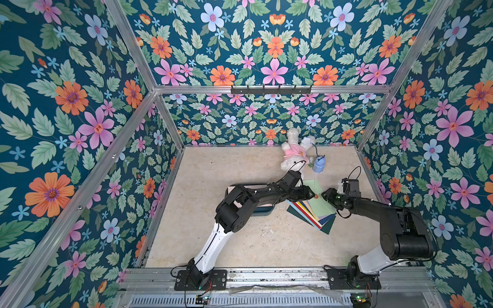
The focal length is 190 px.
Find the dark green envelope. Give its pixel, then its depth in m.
(326, 229), 0.887 m
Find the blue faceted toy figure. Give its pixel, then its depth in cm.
(320, 161), 103.2 cm
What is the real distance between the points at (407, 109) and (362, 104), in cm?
21.3
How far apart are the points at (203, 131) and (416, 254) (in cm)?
111.0
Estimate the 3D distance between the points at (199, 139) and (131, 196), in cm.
52.5
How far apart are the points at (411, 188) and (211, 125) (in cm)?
108.5
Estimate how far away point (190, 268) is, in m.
0.659
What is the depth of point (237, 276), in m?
0.768
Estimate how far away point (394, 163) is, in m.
0.958
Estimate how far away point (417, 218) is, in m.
0.466
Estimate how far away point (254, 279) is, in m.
0.768
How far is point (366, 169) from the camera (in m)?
1.155
